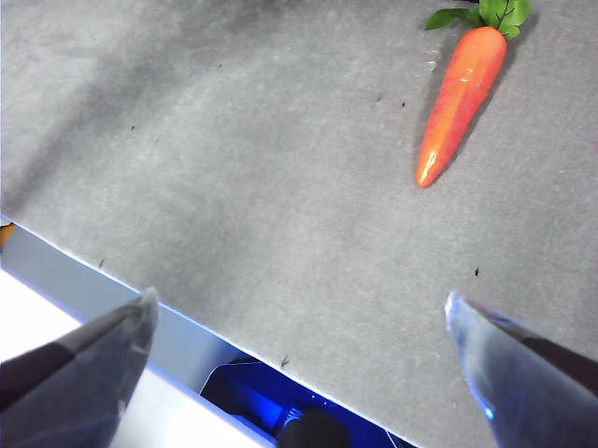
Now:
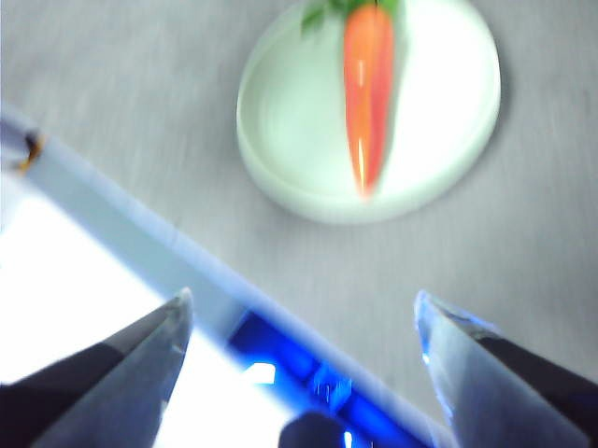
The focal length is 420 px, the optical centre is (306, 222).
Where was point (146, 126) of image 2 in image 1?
[73, 183]
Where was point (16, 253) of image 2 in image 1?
out of view
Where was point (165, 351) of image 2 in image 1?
on the gripper
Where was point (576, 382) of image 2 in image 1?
on the gripper
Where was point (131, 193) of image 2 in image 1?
[62, 240]
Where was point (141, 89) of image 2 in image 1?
[68, 154]
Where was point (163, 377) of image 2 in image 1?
on the gripper
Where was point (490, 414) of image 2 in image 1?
on the gripper
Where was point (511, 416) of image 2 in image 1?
on the gripper
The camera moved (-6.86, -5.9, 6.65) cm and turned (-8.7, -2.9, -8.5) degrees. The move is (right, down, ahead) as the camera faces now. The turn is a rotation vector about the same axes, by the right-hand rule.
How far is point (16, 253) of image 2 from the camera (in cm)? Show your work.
Same point in image 1: out of view, so can't triangulate
Depth by eye ≈ 41.4 cm
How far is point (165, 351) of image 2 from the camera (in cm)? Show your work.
Same point in image 1: it moves with the camera, so can't triangulate
Depth by eye ≈ 10.8 cm
